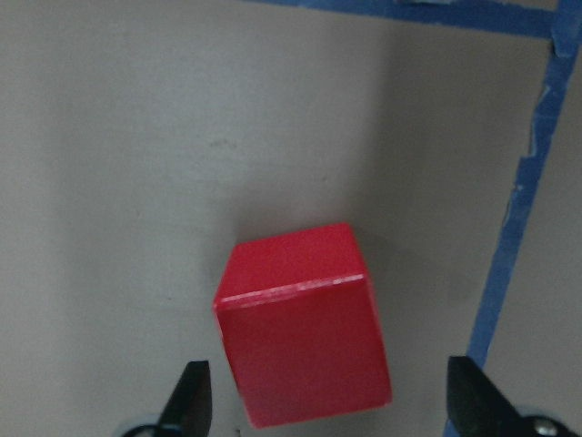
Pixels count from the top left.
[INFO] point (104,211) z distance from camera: 6.7 inches
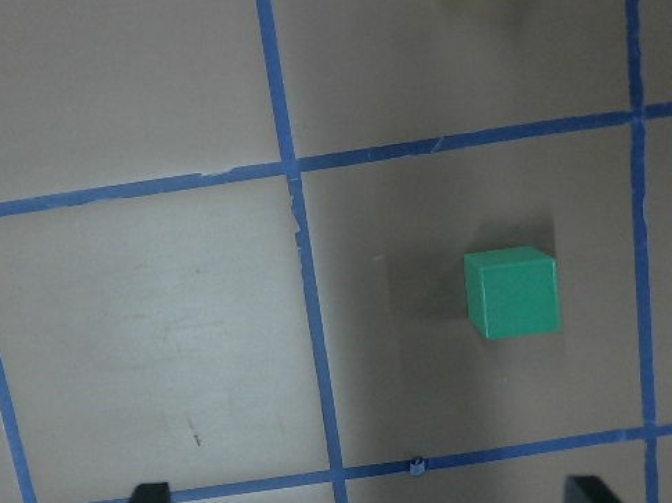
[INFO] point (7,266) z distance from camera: 18.1 inches
